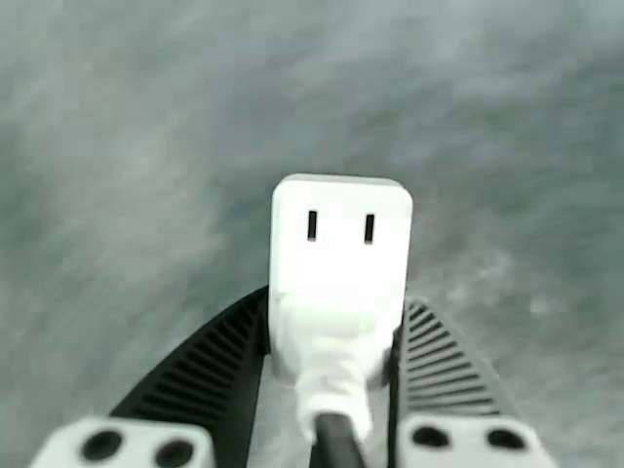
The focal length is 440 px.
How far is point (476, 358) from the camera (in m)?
0.094
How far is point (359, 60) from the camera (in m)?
0.102
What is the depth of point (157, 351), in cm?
13.9
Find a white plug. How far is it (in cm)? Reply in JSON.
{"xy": [341, 228], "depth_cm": 10.0}
